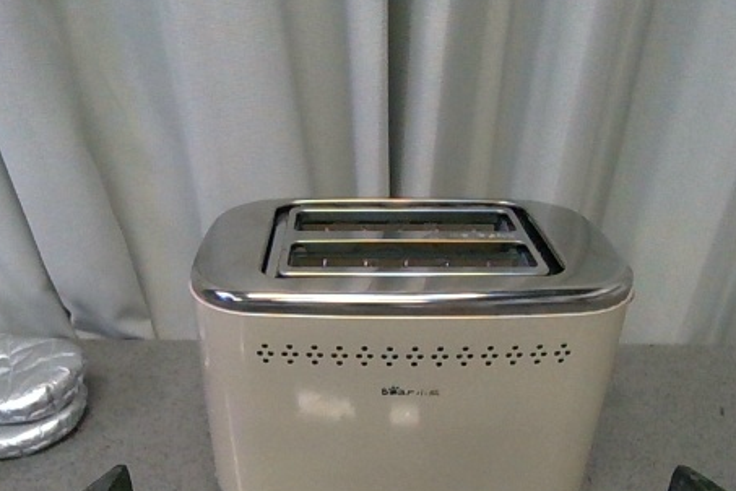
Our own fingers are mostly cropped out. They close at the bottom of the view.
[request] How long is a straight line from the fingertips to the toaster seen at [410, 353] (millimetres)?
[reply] 251 millimetres.
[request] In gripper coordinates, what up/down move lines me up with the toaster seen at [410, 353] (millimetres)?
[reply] 112 millimetres down.
